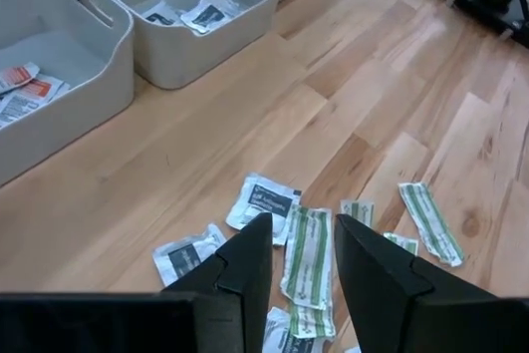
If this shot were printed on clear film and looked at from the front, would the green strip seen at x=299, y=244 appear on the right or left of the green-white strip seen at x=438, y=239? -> left
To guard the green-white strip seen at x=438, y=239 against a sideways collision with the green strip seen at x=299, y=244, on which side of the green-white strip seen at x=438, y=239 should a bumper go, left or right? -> left
